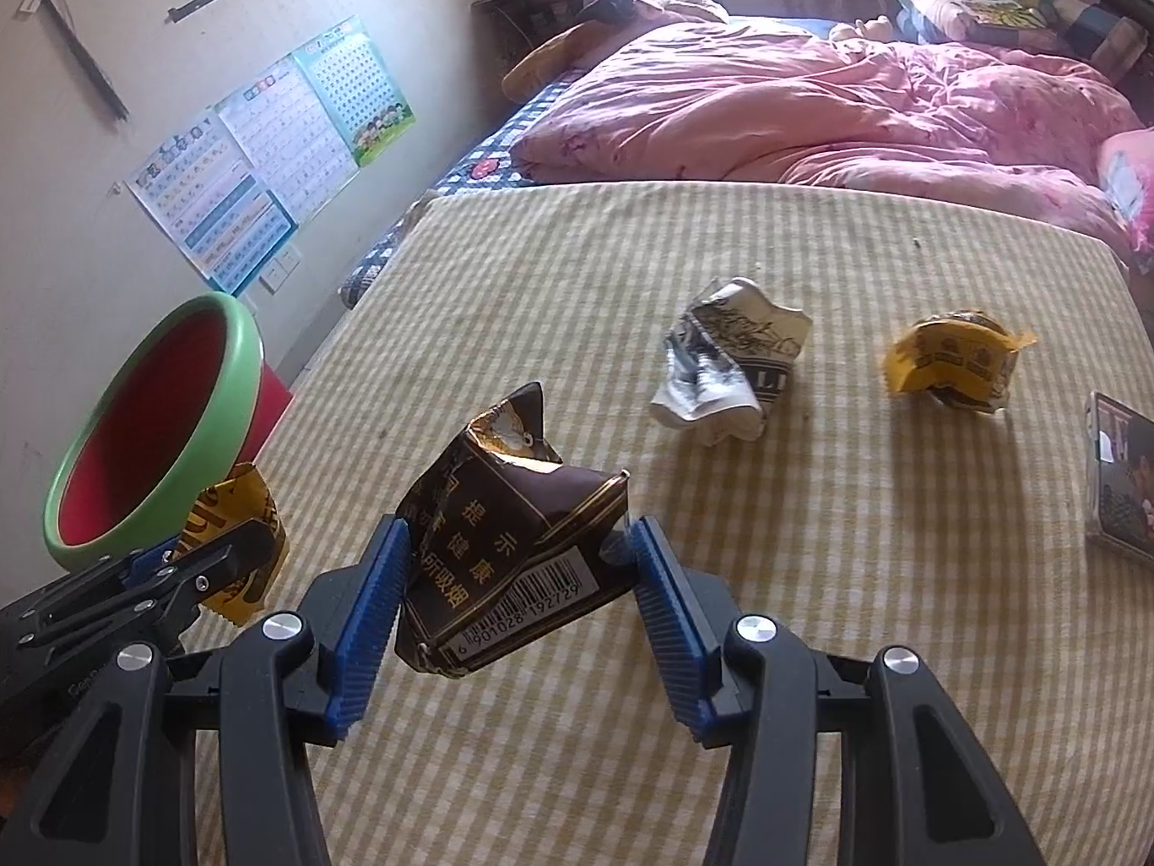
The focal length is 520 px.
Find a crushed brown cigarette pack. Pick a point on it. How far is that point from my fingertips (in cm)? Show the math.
Where the fingertips would meet: at (520, 546), depth ≈ 12.9 cm
Crushed brown cigarette pack: at (506, 550), depth ≈ 10.6 cm
Ahead = object depth - fingertip depth = 10.6 - 12.9 = -2.3 cm
Right of the fingertips ≈ -0.3 cm
Down from the fingertips ≈ -0.6 cm
Straight-line distance = √(ahead² + right² + down²) = √((-2.3)² + (-0.3)² + (-0.6)²) = 2.4 cm
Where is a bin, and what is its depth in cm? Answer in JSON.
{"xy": [161, 422], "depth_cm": 40.8}
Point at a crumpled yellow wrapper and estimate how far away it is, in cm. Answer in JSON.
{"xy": [950, 358], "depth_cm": 15.3}
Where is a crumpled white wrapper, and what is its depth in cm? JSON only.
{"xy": [728, 372], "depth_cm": 17.5}
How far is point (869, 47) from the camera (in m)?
0.781
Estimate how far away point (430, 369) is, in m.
0.284
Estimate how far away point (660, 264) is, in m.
0.273
